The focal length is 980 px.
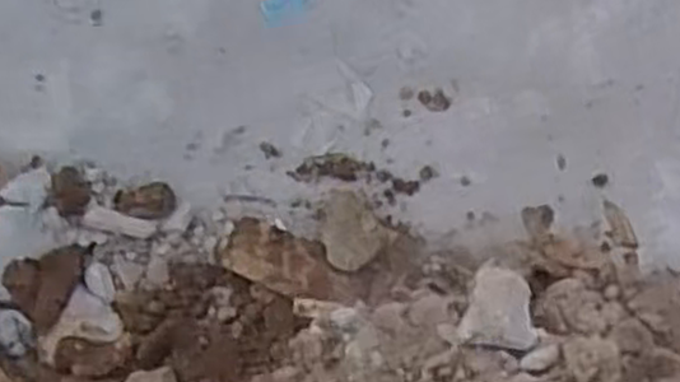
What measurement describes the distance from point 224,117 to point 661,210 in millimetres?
513

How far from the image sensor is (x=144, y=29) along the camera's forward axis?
1160mm

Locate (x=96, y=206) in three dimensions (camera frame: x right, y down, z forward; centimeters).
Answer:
(-27.4, 1.8, 109.8)

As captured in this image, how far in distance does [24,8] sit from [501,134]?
1.902ft

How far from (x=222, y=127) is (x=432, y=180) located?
253 mm

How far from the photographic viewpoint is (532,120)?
1130 millimetres

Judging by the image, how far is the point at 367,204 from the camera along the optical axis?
44.46 inches

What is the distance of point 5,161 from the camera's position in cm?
109.9

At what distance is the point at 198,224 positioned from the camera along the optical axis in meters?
1.113

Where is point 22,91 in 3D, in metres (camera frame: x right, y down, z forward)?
(-0.362, -0.114, 1.116)

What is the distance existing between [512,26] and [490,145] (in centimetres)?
15.1

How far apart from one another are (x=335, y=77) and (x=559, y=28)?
0.891 ft

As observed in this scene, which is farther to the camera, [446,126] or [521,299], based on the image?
[446,126]

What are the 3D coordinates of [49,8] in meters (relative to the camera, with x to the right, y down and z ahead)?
(-0.345, -0.217, 1.161)

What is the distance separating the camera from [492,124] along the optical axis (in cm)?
113.4

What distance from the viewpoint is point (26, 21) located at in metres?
1.149

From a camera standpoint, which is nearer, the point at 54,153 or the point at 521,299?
the point at 521,299

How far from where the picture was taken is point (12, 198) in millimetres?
1081

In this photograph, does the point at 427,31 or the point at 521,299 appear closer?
the point at 521,299

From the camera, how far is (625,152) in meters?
1.116

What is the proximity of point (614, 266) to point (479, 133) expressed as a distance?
0.323 metres
